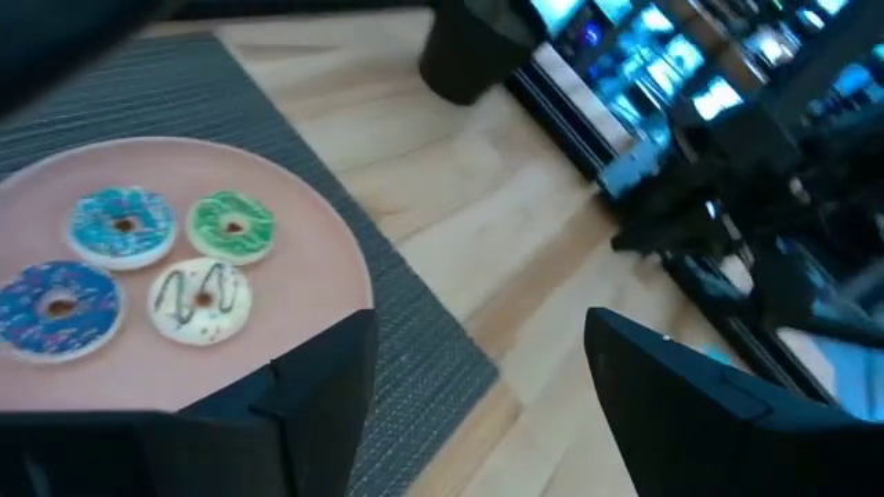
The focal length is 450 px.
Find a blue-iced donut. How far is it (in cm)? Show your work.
Position in the image: (62, 297)
Opposite edges: (62, 261), (62, 361)
Span in the image = 361 − 261 = 100 px
True span ≈ 4.8 cm
Depth = focal length × true span / span in the image = 450 × 4.8 / 100 = 21.6 cm
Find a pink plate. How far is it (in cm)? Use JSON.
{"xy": [145, 373], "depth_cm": 22.0}
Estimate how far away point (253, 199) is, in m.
0.28
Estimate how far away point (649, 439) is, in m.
0.08
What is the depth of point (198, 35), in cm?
35.4
